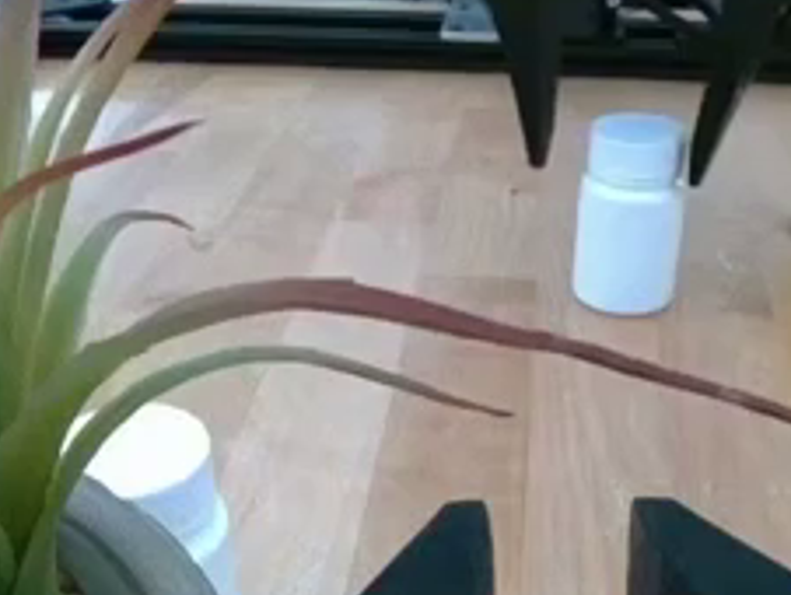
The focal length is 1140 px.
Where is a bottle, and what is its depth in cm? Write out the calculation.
Position in the image: (628, 190)
Endpoints: (622, 314), (640, 112)
Span in pixels = sqrt((640 - 622)**2 + (314 - 112)**2) = 203 px
Actual span ~ 7.7 cm
Depth = focal length * actual span / span in pixels = 1140 * 7.7 / 203 = 43.2 cm
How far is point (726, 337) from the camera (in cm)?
42.4
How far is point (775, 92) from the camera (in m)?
0.692
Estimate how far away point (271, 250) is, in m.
0.484
